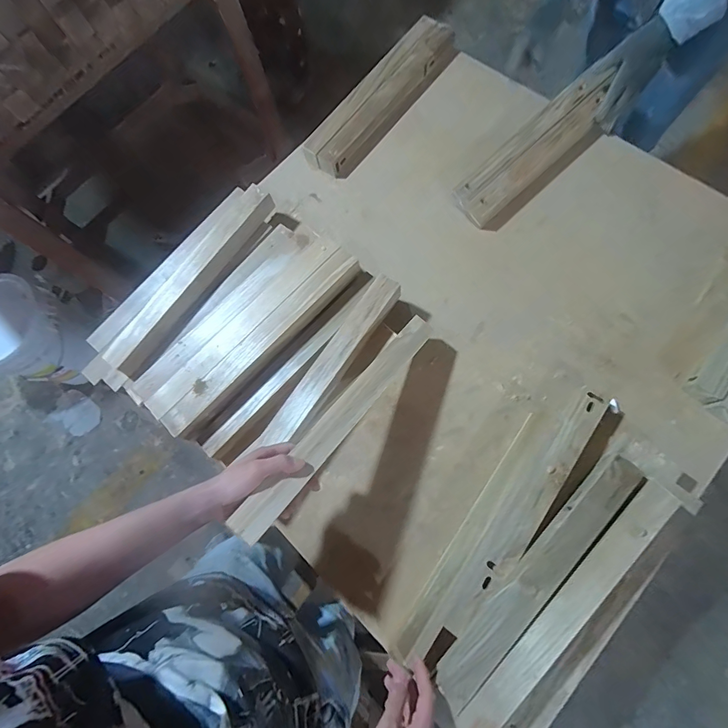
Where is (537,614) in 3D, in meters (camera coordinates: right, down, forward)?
(0.243, 0.350, 0.552)

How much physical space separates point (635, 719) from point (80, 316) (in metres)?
2.453

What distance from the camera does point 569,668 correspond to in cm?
56.5

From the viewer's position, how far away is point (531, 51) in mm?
842

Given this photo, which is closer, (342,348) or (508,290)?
(342,348)

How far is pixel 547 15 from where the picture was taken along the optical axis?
80.2cm

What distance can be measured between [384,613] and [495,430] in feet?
1.172

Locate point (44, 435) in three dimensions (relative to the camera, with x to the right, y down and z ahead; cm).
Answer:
(-129.5, 29.2, 160.4)

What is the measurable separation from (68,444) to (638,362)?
74.27 inches

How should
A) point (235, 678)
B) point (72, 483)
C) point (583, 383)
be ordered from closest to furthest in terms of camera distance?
point (235, 678), point (583, 383), point (72, 483)

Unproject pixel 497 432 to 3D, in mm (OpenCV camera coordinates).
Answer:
(242, 124, 718)

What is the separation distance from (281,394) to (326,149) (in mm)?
552

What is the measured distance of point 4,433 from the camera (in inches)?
63.74

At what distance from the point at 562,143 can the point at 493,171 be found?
15.8 centimetres

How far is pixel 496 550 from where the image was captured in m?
0.618

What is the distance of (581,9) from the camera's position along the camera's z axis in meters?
0.918

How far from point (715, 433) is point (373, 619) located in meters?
0.662

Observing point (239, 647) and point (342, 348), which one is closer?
point (239, 647)

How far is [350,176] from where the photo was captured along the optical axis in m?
0.903

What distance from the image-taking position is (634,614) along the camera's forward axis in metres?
1.202

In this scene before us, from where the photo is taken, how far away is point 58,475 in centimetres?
152.4

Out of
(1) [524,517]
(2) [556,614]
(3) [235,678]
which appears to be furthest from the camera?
(1) [524,517]

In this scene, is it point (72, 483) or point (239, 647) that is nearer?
point (239, 647)
